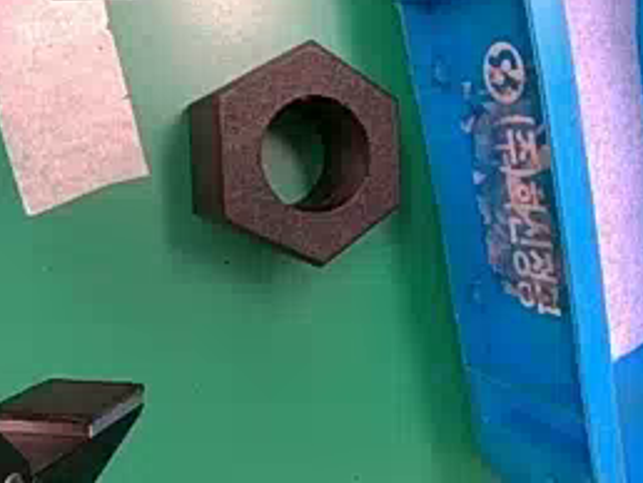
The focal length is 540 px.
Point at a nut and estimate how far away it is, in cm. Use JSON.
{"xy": [307, 80], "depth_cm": 22.9}
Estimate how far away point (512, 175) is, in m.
0.285
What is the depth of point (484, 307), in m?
0.330
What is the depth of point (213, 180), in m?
0.220
